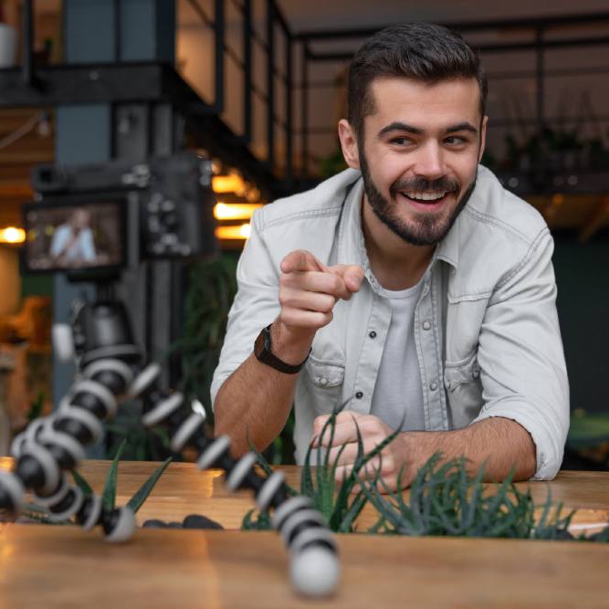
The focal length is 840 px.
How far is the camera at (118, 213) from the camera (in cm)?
53.9
